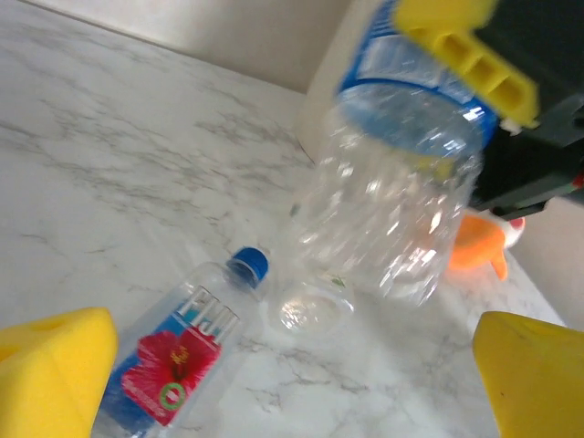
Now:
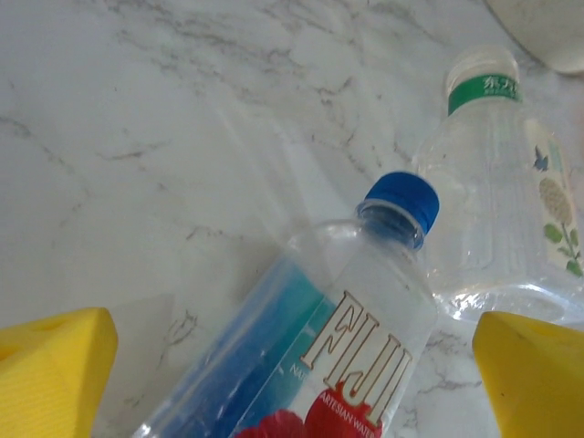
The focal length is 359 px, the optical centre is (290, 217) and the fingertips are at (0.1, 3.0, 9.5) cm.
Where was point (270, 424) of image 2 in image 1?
[161, 336]
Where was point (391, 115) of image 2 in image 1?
[255, 229]
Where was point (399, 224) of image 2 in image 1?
[244, 271]
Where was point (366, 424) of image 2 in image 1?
[212, 343]
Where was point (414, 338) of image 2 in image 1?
[239, 310]
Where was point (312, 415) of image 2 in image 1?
[183, 336]
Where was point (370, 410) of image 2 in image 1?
[214, 338]
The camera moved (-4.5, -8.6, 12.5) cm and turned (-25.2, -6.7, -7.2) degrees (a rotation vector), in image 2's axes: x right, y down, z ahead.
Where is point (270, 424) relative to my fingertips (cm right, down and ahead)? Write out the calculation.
In image 1: (161, 336)
Lens distortion: small
With the camera's turn undone = (161, 336) rotated by (25.2, 6.7, 7.2) degrees = (208, 160)
Disparity in y = 160 - 424 = -264 px
Pixels from centre = 160 - 217 = -57 px
Depth = (focal length × move down - pixels from centre × move ahead) / disparity = (359 × (-8.6) - (-57) × 12.5) / (-264) = (-3087.4 - (-712.5)) / (-264) = -2374.9 / (-264) = 9.0 cm
Right of the camera = (x - centre x) × depth / focal length = (270 - 290) × 9.0 / 359 = -0.5 cm
Down from the camera = (y - centre y) × depth / focal length = (424 - 217) × 9.0 / 359 = 5.2 cm
From the fingertips = (right, down, depth) - fingertips = (-0.5, 5.2, 9.0) - (0.1, 3.0, 9.5) = (-0.6, 2.2, -0.5) cm
Between the fingers? maybe
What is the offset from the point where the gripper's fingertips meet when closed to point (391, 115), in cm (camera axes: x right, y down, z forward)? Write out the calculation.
In image 1: (255, 229)
Lens distortion: small
With the camera's turn undone = (255, 229) rotated by (25.2, 6.7, 7.2) degrees = (306, 61)
Disparity in x = 306 - 391 = -85 px
Pixels from centre = 306 - 290 = 16 px
Depth = (focal length × move right - pixels from centre × move ahead) / disparity = (359 × (-4.5) - 16 × 12.5) / (-85) = (-1615.5 - 200) / (-85) = -1815.5 / (-85) = 21.4 cm
Right of the camera = (x - centre x) × depth / focal length = (391 - 290) × 21.4 / 359 = 6.0 cm
Down from the camera = (y - centre y) × depth / focal length = (115 - 217) × 21.4 / 359 = -6.1 cm
From the fingertips = (right, down, depth) - fingertips = (6.0, -6.1, 21.4) - (0.1, 3.0, 9.5) = (5.9, -9.1, 11.9) cm
Between the fingers? no
